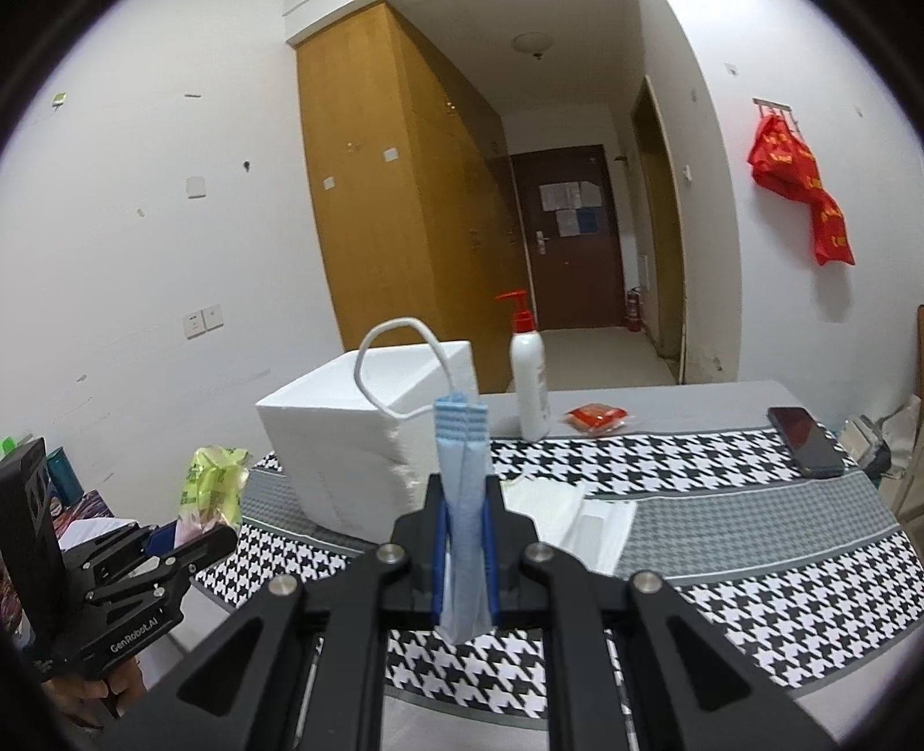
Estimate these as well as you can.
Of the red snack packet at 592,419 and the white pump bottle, the white pump bottle is taller.
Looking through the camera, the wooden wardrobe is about 133.6 centimetres away.
